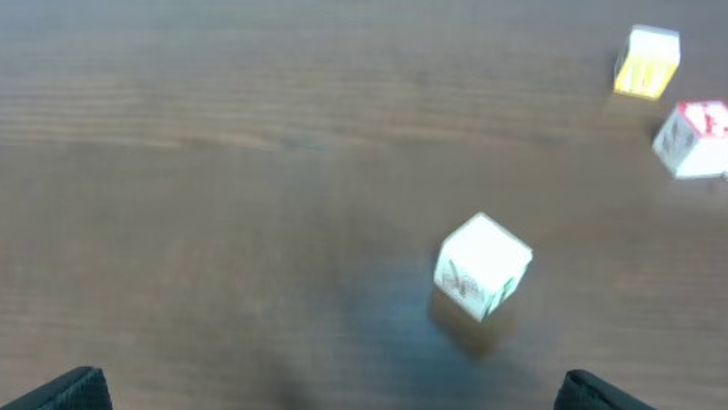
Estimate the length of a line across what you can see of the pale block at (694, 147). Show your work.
Real size ~ 4.9 cm
Edge pixels: (672, 175), (727, 106)
Size in the image = sqrt((727 - 672)**2 + (175 - 106)**2) = 88 px
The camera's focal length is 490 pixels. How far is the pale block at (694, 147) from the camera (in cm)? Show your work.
Distance = focal length * real size / size in the image = 490 * 4.9 / 88 = 27.3 cm
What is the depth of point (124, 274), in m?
0.251
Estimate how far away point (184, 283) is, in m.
0.248
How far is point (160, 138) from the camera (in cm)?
31.7
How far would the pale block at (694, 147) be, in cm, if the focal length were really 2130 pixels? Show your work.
Distance = focal length * real size / size in the image = 2130 * 4.9 / 88 = 118.6 cm
